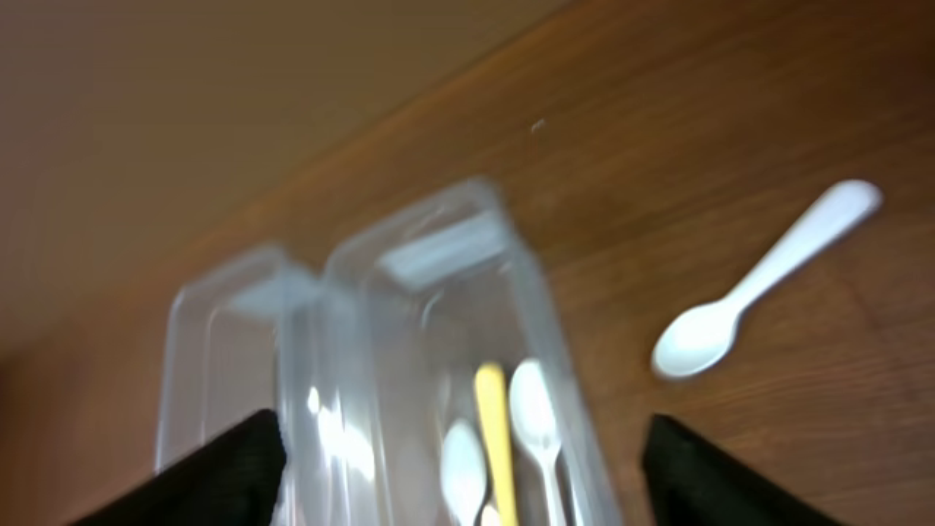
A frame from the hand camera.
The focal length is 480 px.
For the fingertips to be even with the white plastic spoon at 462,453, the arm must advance 0.177 m.
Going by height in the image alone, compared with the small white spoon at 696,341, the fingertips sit lower.
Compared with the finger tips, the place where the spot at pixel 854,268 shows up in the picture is higher.
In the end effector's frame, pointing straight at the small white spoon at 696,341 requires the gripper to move down.
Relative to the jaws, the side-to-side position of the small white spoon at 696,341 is 0.143 m to the right.
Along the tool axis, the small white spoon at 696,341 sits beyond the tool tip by 0.174 m.
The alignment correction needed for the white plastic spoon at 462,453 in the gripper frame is 0.002 m to the left and 0.192 m down.
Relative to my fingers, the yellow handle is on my right.
